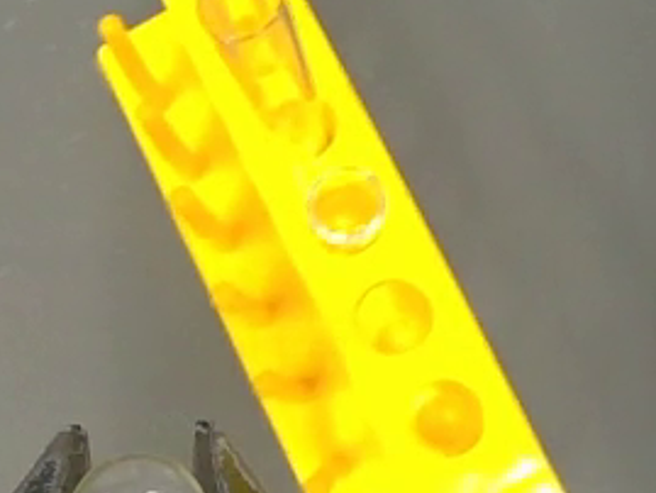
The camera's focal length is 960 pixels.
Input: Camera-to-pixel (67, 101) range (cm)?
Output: ~40.2 cm.
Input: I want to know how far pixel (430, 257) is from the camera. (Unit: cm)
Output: ~28.3 cm.
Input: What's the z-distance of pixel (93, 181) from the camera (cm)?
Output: ~39.4 cm.
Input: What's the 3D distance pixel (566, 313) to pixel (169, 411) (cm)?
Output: ~15.4 cm.
